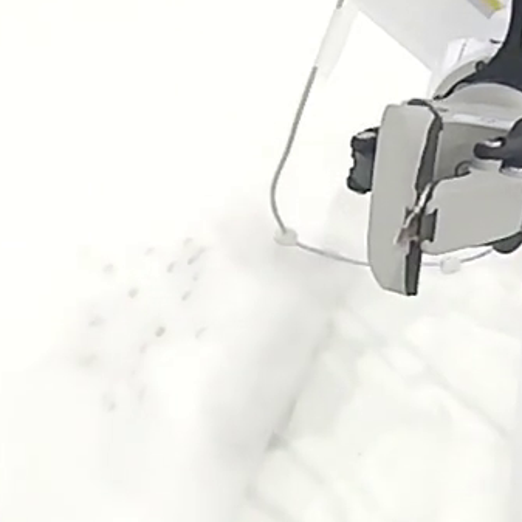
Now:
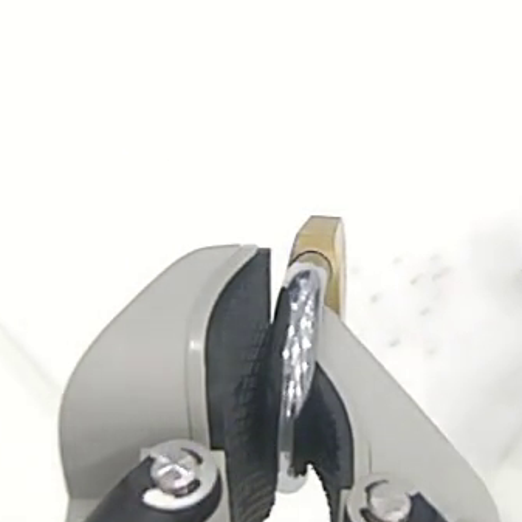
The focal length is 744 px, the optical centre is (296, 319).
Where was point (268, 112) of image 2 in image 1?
out of view
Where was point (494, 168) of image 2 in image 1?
[233, 144]
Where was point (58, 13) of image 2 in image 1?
out of view
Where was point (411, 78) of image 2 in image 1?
[135, 68]
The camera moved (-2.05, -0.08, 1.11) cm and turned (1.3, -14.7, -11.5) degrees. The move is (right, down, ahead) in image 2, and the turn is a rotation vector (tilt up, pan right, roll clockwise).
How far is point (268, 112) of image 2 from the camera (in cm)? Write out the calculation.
In image 1: out of view, so can't triangulate
Depth ≈ 40.1 cm
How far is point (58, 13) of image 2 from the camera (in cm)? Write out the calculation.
In image 1: out of view, so can't triangulate
Depth ≈ 36.5 cm
